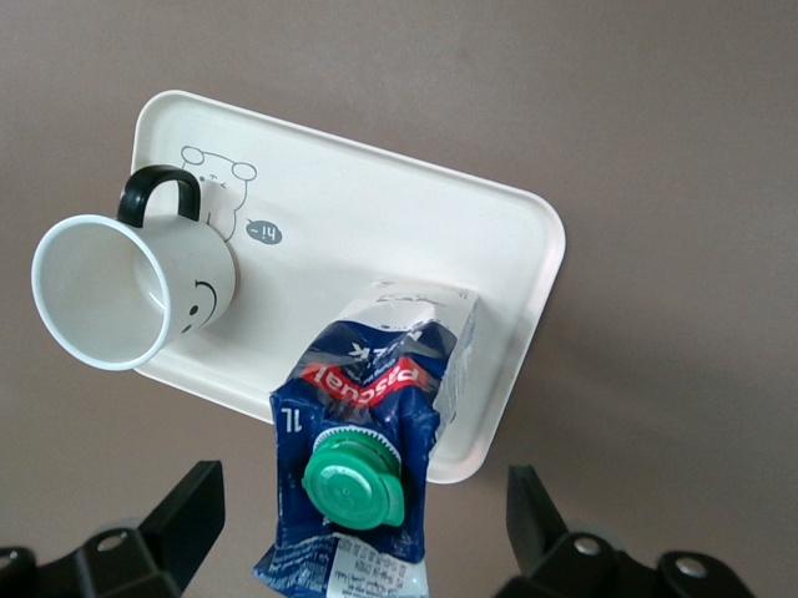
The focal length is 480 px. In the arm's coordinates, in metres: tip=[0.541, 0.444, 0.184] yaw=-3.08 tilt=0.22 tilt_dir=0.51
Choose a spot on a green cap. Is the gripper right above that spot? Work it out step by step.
Green cap: pixel (350, 480)
Spot straight below the gripper: (370, 476)
Offset right in the picture ≈ -0.004 m
Offset up in the picture ≈ 0.005 m
Picture right, in the arm's axes = (cos(yaw), sin(yaw)) = (cos(-3.08), sin(-3.08)) = (-0.998, -0.062)
Picture up, in the arm's axes = (-sin(yaw), cos(yaw)) = (0.062, -0.998)
Move = offset right × picture right + offset up × picture up = -0.004 × (-0.998, -0.062) + 0.005 × (0.062, -0.998) = (0.004, -0.005) m
Target = tip + move = (0.541, 0.444) + (0.004, -0.005) = (0.545, 0.439) m
Distance to move = √(0.004² + (-0.005)²) = 0.006 m
Lined up (within 0.02 m)? 0.006 < 0.02, so yes
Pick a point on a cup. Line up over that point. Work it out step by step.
Cup: pixel (126, 285)
Spot straight below the gripper: (370, 476)
Offset right in the picture ≈ -0.229 m
Offset up in the picture ≈ 0.031 m
Picture right, in the arm's axes = (cos(yaw), sin(yaw)) = (cos(-3.08), sin(-3.08)) = (-0.998, -0.062)
Picture up, in the arm's axes = (-sin(yaw), cos(yaw)) = (0.062, -0.998)
Move = offset right × picture right + offset up × picture up = -0.229 × (-0.998, -0.062) + 0.031 × (0.062, -0.998) = (0.230, -0.017) m
Target = tip + move = (0.541, 0.444) + (0.230, -0.017) = (0.771, 0.427) m
Distance to move = √(0.230² + (-0.017)²) = 0.231 m
Lined up to begin with (within 0.02 m)? 0.231 ≥ 0.02, so no
